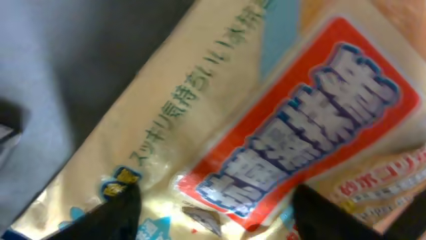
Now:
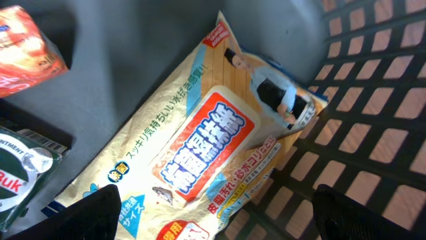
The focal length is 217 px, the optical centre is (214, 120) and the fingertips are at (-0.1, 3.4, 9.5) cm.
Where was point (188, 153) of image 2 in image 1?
[255, 158]
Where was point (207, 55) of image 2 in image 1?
out of view
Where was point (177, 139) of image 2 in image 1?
[233, 129]
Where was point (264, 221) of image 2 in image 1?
out of view
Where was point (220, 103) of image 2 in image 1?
[347, 47]
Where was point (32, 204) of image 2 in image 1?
out of view
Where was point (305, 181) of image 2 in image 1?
out of view
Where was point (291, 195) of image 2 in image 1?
out of view
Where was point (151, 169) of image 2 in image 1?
[179, 183]
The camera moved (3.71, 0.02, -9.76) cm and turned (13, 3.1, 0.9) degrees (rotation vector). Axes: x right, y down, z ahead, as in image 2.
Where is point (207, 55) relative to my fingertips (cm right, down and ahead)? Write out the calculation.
In image 1: out of view, so can't triangulate
Depth by eye ≈ 18.3 cm
Right of the camera = (x − centre x) × depth ÷ focal length = (207 − 214) × 18.3 ÷ 217 = -0.6 cm
Down from the camera = (y − centre y) × depth ÷ focal length = (55 − 120) × 18.3 ÷ 217 = -5.5 cm
From the fingertips = (right, down, depth) − fingertips = (-0.6, -5.5, 18.3) − (-0.1, 3.4, 9.5) = (-0.5, -8.9, 8.8) cm
If I closed now, would that point be between the fingertips? no
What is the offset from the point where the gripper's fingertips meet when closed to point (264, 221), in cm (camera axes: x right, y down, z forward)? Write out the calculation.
In image 1: out of view, so can't triangulate
Depth by eye ≈ 16.6 cm
Right of the camera = (x − centre x) × depth ÷ focal length = (264 − 214) × 16.6 ÷ 217 = 3.8 cm
Down from the camera = (y − centre y) × depth ÷ focal length = (221 − 120) × 16.6 ÷ 217 = 7.7 cm
From the fingertips = (right, down, depth) − fingertips = (3.8, 7.7, 16.6) − (-0.1, 3.4, 9.5) = (3.9, 4.3, 7.1) cm
If I closed now, would that point be between the fingertips? no
